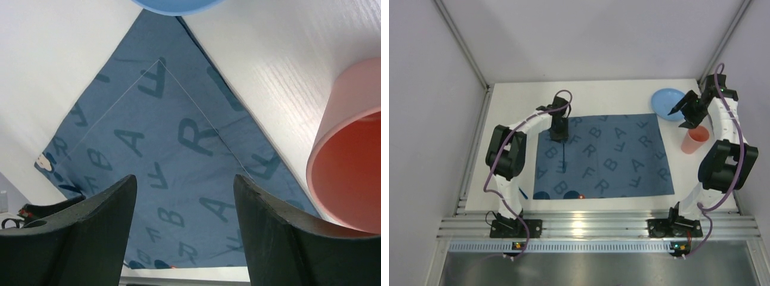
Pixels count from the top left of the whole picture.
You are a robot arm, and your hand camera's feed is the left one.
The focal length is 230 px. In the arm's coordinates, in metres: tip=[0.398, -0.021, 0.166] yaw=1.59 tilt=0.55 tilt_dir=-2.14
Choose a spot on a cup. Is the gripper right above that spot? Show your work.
Cup: pixel (351, 173)
Going straight down, the gripper lands at: (246, 99)
Error right in the picture: about 0.099 m
Error up in the picture: about -0.005 m
Picture right, in the arm's axes = (cos(yaw), sin(yaw)) = (cos(1.59), sin(1.59)) = (-0.019, 1.000)
Picture up, in the arm's axes = (-sin(yaw), cos(yaw)) = (-1.000, -0.019)
Move = error right * picture right + error up * picture up = 0.099 * (-0.019, 1.000) + (-0.005) * (-1.000, -0.019) = (0.003, 0.099) m
Goal = tip + move = (0.398, -0.021) + (0.003, 0.099) = (0.401, 0.078) m
Distance to move = sqrt(0.003^2 + 0.099^2) = 0.099 m
Lined up (within 0.02 m)? 0.099 >= 0.02, so no
